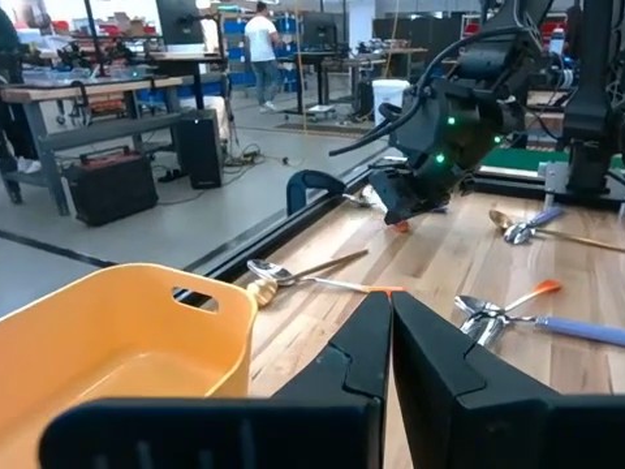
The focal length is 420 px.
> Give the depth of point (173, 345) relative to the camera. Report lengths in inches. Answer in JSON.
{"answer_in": 14.1}
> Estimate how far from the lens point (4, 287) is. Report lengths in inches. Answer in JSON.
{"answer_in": 91.7}
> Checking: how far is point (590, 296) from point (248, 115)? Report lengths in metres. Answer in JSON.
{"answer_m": 5.705}
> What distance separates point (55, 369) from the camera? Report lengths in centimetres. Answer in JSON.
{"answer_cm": 30.5}
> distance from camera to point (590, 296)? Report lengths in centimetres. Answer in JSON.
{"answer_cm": 40.7}
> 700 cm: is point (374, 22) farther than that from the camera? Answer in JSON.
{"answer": false}
